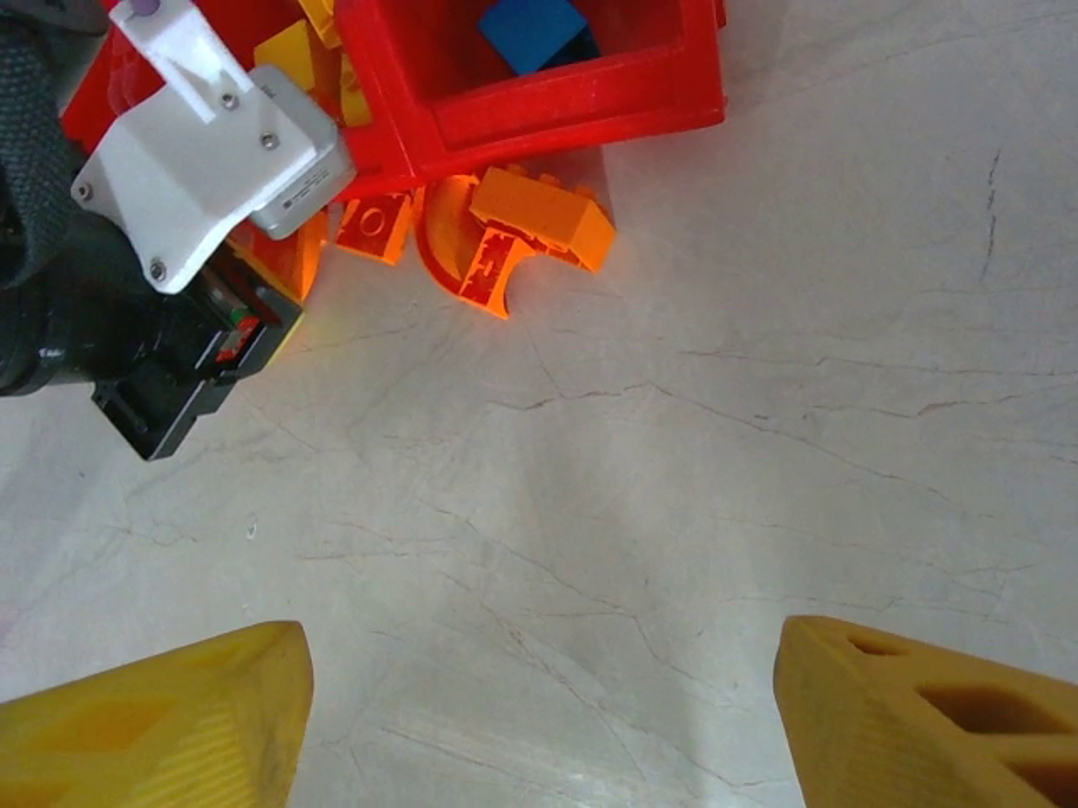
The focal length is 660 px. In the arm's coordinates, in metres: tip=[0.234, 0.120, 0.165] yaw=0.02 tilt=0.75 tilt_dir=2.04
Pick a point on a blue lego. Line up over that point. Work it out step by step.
Blue lego: pixel (536, 34)
Where the gripper would land: (704, 584)
Offset right in the image ≈ -0.043 m
Offset up in the image ≈ 0.206 m
Image right, in the arm's axes = (cos(yaw), sin(yaw)) = (cos(0.02), sin(0.02)) = (1.000, 0.020)
Image up, in the arm's axes = (-sin(yaw), cos(yaw)) = (-0.020, 1.000)
Move = offset right × image right + offset up × image up = -0.043 × (1.000, 0.020) + 0.206 × (-0.020, 1.000) = (-0.047, 0.205) m
New position = tip + move = (0.234, 0.120) + (-0.047, 0.205) = (0.187, 0.325) m
Distance to move = √((-0.047)² + 0.205²) = 0.210 m
Already lined up (within 0.02 m)? 0.210 ≥ 0.02, so no
